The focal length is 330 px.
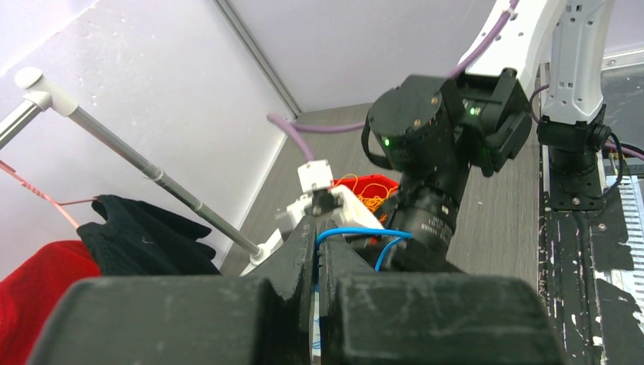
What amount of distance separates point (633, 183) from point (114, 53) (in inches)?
39.25

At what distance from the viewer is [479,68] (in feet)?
1.00

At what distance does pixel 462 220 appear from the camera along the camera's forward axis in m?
0.64

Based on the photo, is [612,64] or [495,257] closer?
[495,257]

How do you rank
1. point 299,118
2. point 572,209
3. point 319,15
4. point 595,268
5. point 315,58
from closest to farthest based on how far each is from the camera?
point 595,268, point 572,209, point 319,15, point 315,58, point 299,118

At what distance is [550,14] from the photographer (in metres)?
0.30

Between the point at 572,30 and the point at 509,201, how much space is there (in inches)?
12.12

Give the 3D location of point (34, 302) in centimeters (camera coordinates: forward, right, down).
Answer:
(43.6, -38.4, 16.0)

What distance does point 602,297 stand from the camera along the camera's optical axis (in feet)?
1.52

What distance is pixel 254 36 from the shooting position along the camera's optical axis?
978mm

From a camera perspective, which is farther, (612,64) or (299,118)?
(299,118)

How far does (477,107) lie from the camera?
0.29 meters

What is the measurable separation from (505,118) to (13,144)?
2.410ft

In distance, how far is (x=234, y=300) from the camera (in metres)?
0.03

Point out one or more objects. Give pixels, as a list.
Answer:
- blue cable (358,230)

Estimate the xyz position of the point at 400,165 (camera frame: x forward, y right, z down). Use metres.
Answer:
(0.264, 0.063, -0.013)

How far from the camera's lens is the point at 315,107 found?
1129 millimetres

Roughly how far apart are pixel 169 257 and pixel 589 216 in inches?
29.37
